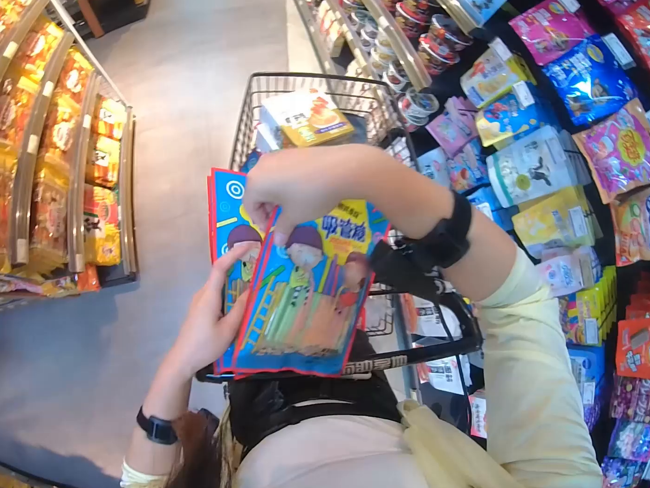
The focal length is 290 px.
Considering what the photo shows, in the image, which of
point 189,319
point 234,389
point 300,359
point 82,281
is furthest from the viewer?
point 82,281

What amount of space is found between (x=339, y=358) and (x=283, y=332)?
10.8cm

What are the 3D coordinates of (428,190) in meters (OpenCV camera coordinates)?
(0.081, -0.043, 0.213)

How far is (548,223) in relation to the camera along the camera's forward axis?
60.2cm

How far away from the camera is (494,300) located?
0.229 meters

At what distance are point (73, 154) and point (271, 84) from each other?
0.865 metres

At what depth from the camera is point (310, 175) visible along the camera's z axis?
0.216 metres

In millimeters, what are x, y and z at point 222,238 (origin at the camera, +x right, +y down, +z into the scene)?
(-123, -8, 332)

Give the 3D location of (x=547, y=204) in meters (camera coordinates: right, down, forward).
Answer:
(0.605, -0.116, 0.595)

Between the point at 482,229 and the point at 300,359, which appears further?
the point at 300,359

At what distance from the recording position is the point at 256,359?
0.305 meters

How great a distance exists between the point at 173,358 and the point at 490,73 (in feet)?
3.290

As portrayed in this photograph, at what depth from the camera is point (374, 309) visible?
0.818 metres

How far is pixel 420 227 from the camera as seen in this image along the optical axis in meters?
0.222

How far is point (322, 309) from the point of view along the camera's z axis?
0.336m

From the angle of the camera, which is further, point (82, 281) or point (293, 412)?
point (82, 281)

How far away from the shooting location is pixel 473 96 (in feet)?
2.405

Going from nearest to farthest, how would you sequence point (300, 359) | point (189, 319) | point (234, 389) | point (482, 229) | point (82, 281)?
point (482, 229) → point (189, 319) → point (300, 359) → point (234, 389) → point (82, 281)

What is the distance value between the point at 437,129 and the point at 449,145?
0.090 m

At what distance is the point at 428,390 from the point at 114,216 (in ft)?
5.875

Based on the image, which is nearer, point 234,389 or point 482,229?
point 482,229

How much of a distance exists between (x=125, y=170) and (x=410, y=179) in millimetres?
1511

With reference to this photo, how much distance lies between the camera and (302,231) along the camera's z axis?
0.313m
